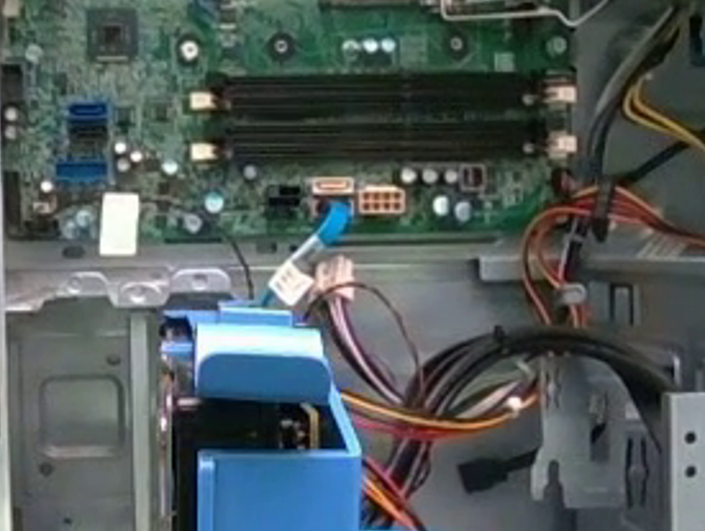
Operator: Ranking point (132, 522) and point (285, 411) by distance from the camera, which comes out farther?
A. point (132, 522)
B. point (285, 411)
Robot: A
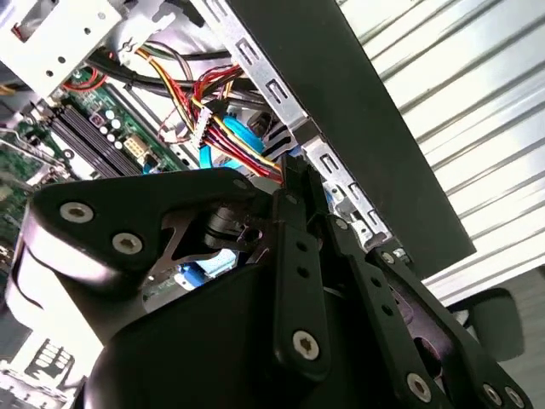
Operator: Ranking point (387, 364) and point (137, 57) by distance from the camera, which comes out farther?
A. point (137, 57)
B. point (387, 364)
Robot: A
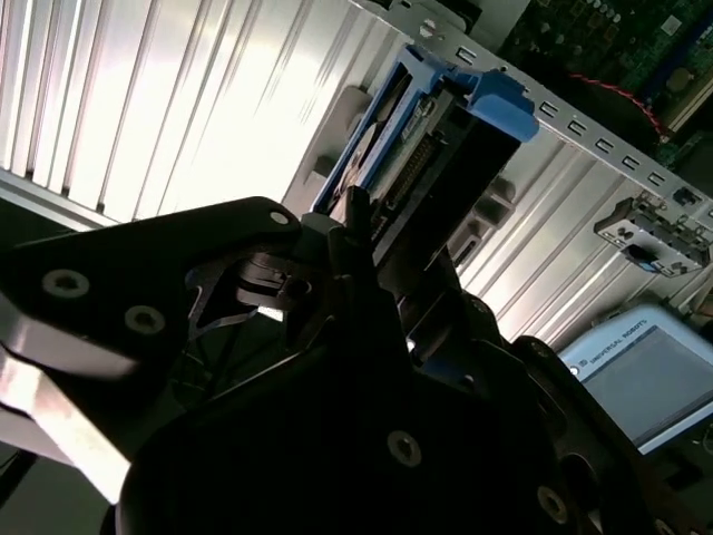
Operator: Ranking point (693, 398) and point (188, 76) by distance from the camera, which comes out farther?
A. point (188, 76)
B. point (693, 398)
Robot: B
